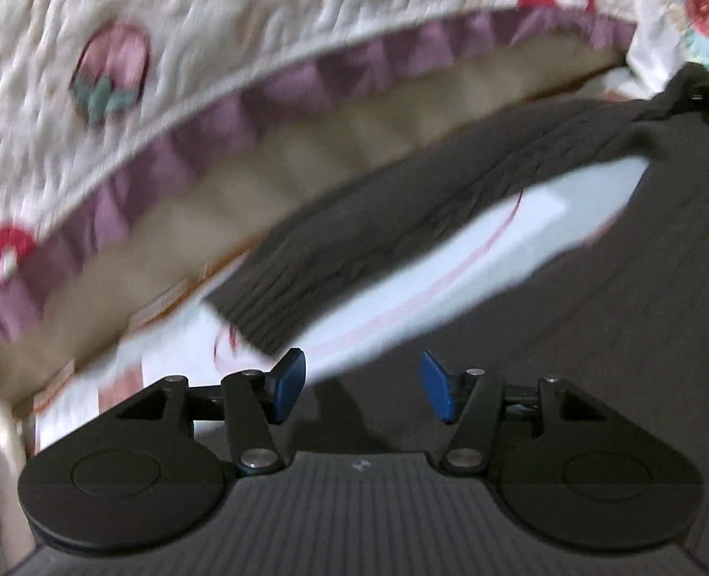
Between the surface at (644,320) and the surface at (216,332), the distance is 301 millimetres.
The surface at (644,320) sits 154 millimetres from the camera.
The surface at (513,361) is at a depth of 169 millimetres.
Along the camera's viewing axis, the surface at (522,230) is 234 millimetres out.
